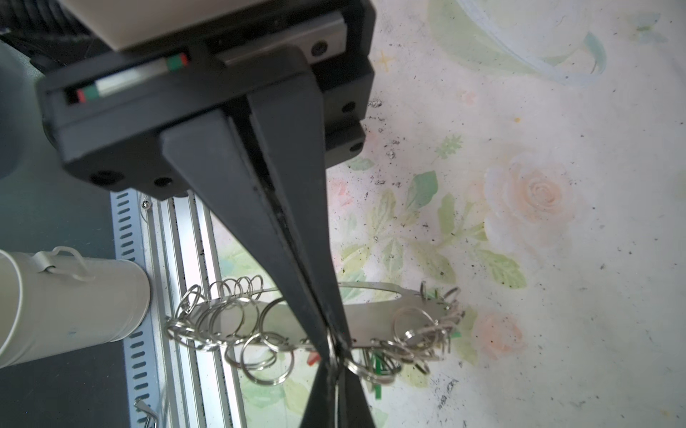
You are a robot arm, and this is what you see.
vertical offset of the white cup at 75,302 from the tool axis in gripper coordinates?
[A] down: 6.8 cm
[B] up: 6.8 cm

[A]

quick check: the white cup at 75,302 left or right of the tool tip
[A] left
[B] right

[A]

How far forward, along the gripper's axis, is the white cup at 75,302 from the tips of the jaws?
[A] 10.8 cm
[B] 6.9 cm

[A]

